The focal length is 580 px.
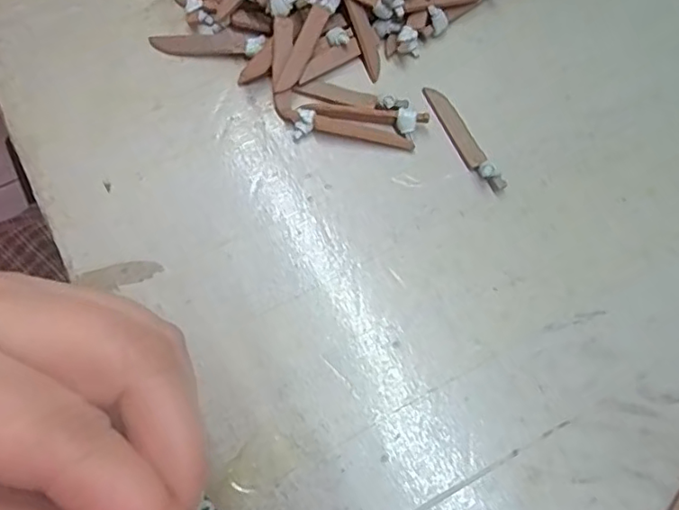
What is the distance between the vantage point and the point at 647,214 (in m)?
0.257

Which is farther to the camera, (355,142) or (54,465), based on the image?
(355,142)

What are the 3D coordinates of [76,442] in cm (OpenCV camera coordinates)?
(-5.4, 3.9, 12.0)

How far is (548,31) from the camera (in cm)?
28.7

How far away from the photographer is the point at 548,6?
11.41 inches

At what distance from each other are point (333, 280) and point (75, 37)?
6.75 inches

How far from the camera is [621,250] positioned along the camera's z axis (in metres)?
0.253

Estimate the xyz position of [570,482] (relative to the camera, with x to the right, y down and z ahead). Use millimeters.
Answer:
(90, 89, 226)

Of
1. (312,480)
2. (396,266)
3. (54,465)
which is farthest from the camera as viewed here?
(396,266)

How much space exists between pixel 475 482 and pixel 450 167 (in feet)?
0.438

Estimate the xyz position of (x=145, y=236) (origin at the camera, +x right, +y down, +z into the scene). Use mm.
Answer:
(-83, -8, 250)

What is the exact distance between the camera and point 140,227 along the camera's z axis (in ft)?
0.822

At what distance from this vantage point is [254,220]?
25.2 centimetres

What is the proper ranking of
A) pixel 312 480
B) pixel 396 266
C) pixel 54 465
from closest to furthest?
pixel 54 465
pixel 312 480
pixel 396 266

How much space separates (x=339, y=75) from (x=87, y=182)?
12.4cm

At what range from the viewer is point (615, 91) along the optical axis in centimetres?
27.7

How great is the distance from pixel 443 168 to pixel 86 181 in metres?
0.158

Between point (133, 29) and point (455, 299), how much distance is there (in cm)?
19.8

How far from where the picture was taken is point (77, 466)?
11.8cm

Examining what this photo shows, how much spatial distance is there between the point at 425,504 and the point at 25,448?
154 mm

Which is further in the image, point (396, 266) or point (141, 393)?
point (396, 266)

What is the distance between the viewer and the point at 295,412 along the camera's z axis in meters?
0.231

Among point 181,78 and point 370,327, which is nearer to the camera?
point 370,327
